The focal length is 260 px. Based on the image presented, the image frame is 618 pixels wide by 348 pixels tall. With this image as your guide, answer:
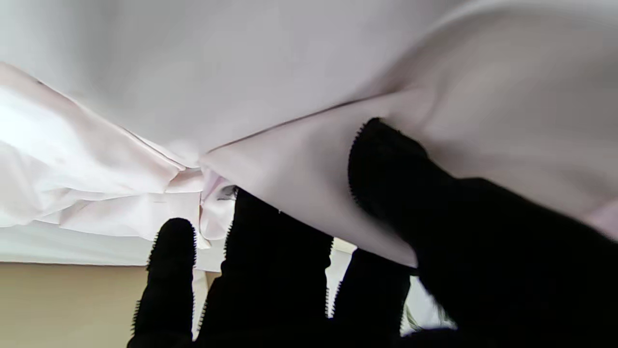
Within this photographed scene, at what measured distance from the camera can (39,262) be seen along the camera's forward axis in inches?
9.62

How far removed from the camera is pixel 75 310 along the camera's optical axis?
0.841 feet

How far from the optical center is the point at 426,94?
0.102 metres

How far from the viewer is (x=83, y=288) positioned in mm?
265

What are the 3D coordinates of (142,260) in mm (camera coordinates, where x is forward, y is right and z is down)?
(294, -174, 97)

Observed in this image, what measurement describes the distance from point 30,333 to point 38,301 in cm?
2.6

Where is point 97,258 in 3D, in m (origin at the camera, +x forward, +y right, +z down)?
(0.270, -0.207, 0.088)

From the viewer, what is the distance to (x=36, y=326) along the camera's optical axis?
0.771ft

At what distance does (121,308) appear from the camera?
281 millimetres

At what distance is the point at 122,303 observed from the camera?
282 millimetres

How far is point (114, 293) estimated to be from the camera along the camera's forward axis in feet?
0.921

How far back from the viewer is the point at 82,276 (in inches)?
10.51

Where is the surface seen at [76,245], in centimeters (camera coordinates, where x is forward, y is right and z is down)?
(25.5, -21.6, 7.0)
